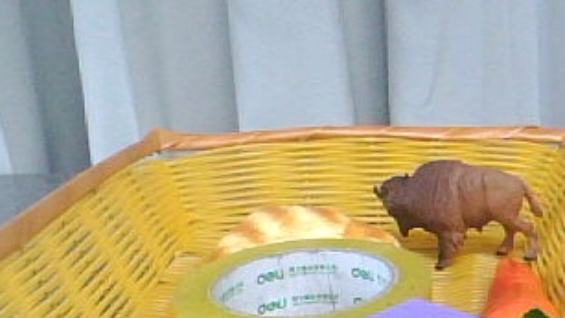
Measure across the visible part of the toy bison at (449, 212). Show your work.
Real size ≈ 8.3 cm
Edges: (394, 218), (538, 203)
Size in pixels = √((538 − 394)² + (218 − 203)²) = 145 px
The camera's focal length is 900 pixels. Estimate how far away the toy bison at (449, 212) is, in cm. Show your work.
Distance from the camera = focal length × real size ÷ size in pixels = 900 × 8.3 ÷ 145 = 51.5 cm
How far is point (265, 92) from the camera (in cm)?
77.6
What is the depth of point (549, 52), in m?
0.760
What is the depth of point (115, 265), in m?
0.480
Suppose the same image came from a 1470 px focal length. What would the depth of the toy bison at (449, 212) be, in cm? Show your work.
Distance from the camera = focal length × real size ÷ size in pixels = 1470 × 8.3 ÷ 145 = 84.1 cm
